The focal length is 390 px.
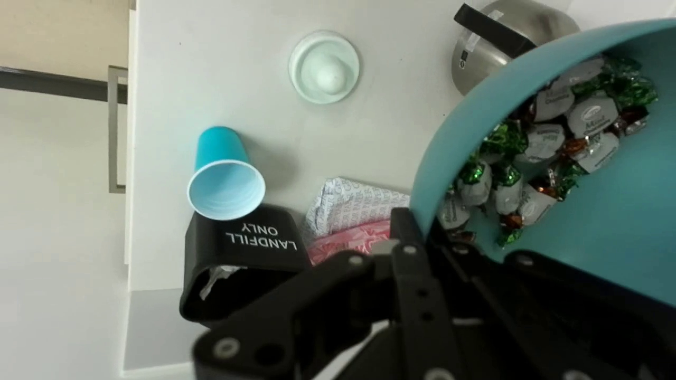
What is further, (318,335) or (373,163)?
(373,163)

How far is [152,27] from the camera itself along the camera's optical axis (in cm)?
45.9

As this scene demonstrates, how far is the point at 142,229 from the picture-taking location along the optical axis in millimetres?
644

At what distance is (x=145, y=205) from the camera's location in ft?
2.020

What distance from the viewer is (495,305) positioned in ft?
0.304

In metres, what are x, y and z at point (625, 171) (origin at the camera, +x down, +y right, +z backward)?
(-0.011, 0.156, -0.213)

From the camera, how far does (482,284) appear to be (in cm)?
10.1

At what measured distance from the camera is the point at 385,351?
0.284 feet

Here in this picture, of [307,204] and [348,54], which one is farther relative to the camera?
[307,204]

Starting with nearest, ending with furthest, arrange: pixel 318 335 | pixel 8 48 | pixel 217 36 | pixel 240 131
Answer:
pixel 318 335 < pixel 217 36 < pixel 240 131 < pixel 8 48

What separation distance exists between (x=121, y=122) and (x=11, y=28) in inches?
32.67

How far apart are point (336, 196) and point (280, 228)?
11.6 cm

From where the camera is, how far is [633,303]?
0.100 metres

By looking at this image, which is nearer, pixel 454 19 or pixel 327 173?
pixel 454 19

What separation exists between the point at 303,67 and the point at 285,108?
0.239 ft

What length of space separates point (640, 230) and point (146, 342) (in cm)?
70.2

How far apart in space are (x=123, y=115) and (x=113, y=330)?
1.192 ft

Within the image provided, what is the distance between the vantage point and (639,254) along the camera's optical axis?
21.6 cm

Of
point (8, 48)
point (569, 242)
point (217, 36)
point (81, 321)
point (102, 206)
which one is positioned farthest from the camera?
point (8, 48)

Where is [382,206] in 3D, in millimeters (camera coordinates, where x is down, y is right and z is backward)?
(30, 81, -747)

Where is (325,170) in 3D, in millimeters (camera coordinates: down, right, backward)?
(-37, -28, -691)

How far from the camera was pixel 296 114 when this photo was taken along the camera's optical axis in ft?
1.972

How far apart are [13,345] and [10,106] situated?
2.454 ft
